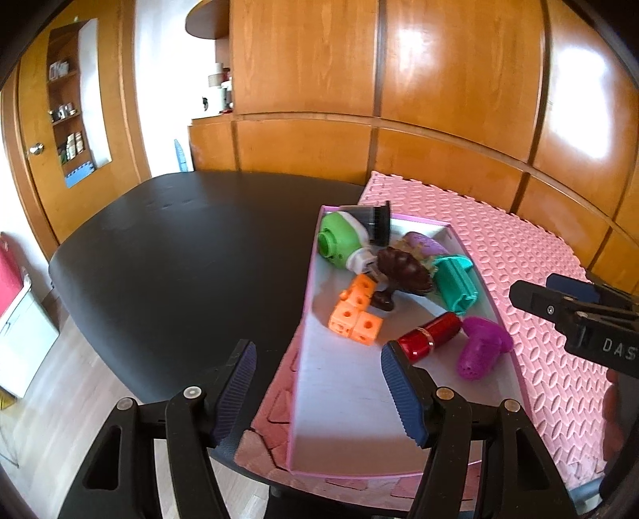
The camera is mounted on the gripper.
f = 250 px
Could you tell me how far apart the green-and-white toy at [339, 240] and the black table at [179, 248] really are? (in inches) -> About 10.7 in
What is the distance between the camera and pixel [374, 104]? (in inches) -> About 16.7 in
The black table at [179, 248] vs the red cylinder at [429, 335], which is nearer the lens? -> The red cylinder
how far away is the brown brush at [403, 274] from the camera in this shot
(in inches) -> About 8.1 in
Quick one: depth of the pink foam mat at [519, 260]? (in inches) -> About 12.2 in
